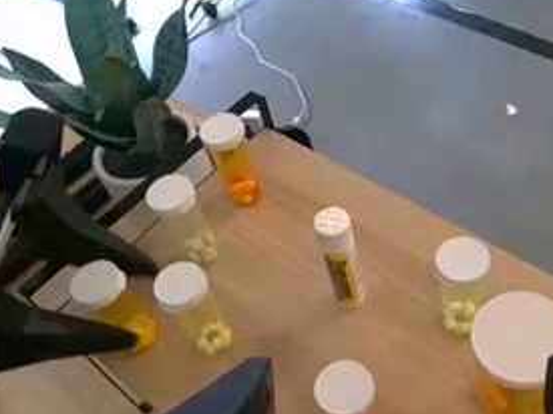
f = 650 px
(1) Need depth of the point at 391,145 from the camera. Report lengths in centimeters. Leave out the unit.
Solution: 185.0
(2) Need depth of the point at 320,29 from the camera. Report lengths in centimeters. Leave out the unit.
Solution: 228.2
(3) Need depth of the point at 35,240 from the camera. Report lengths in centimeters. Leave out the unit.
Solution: 36.5
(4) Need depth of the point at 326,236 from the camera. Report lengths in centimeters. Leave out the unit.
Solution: 32.3
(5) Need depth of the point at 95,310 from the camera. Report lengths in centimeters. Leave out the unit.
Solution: 36.4
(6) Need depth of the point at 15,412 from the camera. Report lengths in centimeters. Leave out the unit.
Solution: 55.2
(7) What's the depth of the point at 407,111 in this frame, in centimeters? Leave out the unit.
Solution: 192.7
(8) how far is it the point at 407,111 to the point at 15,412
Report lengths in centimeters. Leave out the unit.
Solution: 156.8
